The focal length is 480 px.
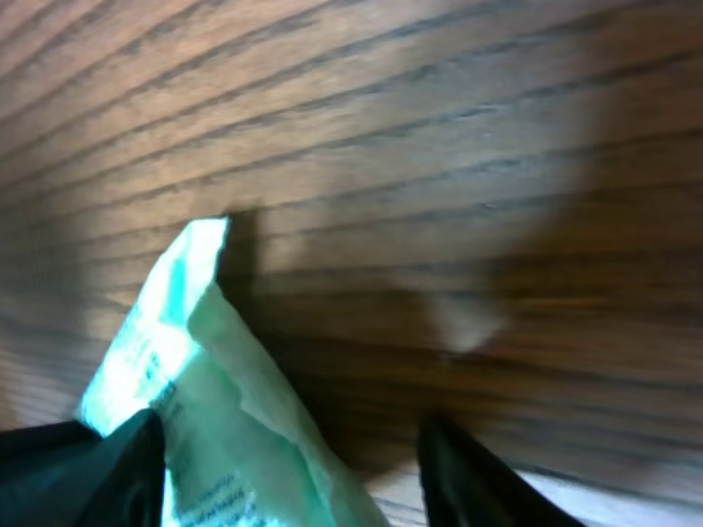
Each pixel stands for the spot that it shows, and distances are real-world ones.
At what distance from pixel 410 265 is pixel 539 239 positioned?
2.2 cm

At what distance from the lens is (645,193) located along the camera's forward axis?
7.0 centimetres

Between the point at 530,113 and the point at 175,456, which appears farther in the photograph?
the point at 175,456

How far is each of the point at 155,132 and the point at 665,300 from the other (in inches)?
3.85

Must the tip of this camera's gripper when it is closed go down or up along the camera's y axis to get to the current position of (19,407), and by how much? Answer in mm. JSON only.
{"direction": "down", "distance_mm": 21}

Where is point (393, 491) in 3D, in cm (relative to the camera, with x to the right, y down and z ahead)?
(0.9, 5.2, 10.9)

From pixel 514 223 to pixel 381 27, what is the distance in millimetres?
37

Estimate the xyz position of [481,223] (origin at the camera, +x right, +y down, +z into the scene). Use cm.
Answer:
(2.1, -0.7, 8.0)

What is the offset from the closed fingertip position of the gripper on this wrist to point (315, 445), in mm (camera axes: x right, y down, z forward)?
(1, 4, 5)

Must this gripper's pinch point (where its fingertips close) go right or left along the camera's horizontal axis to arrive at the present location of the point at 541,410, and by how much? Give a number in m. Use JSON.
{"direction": "right", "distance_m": 0.043}

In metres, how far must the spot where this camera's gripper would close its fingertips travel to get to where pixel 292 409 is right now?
0.007

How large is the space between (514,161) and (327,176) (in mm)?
32

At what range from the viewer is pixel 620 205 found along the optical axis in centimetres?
7.2

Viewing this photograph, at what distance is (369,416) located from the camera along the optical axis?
0.104m

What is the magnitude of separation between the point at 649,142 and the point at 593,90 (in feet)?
0.034

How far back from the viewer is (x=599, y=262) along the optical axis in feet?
0.247

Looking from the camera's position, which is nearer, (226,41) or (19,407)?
(226,41)

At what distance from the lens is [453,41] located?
0.236 ft

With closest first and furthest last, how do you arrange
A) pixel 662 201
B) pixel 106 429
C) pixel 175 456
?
pixel 662 201
pixel 175 456
pixel 106 429

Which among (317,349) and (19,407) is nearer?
(317,349)

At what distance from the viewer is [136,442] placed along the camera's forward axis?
7.6cm

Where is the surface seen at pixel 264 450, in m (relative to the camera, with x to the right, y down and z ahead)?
(-0.017, 0.036, 0.090)

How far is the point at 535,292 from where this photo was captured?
0.264 ft

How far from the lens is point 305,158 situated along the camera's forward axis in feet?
0.288

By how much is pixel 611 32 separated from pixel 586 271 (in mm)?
34

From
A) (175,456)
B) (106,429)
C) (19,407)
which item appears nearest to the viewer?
(175,456)

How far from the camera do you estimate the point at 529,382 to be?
0.087m
